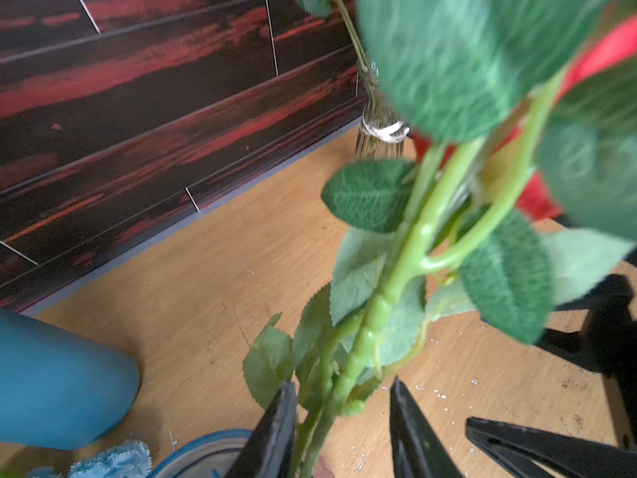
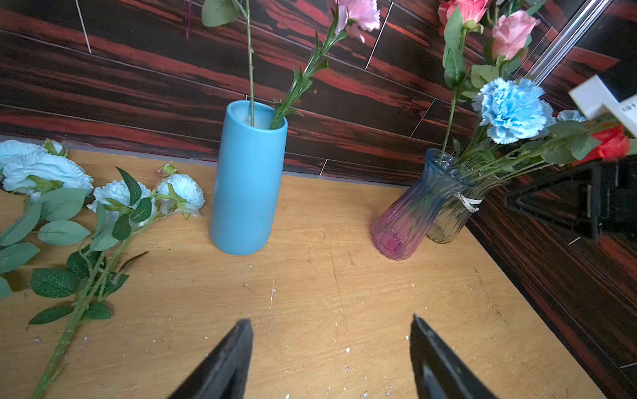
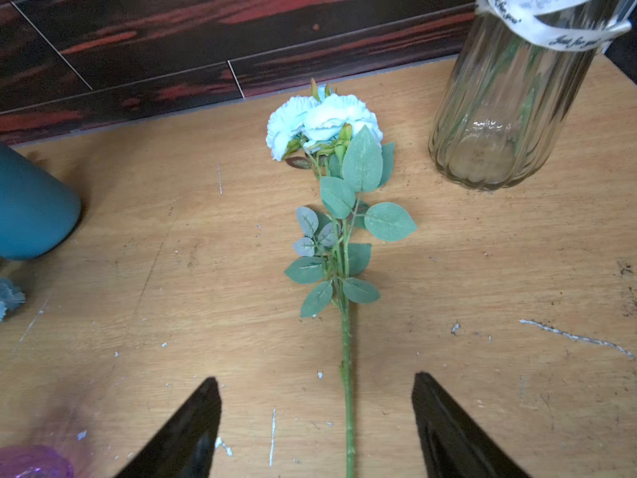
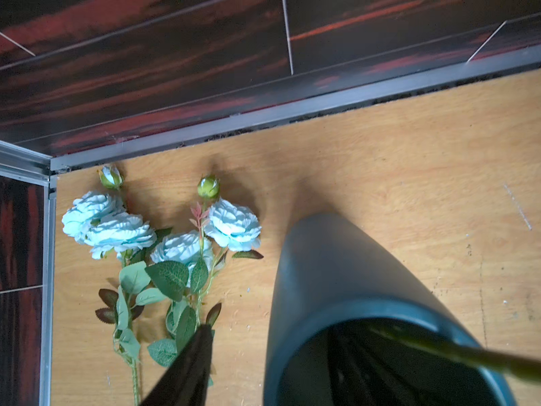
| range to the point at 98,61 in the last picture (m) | 0.198 |
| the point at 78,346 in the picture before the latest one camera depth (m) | 0.247 |
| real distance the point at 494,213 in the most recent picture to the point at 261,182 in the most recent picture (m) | 0.264 |
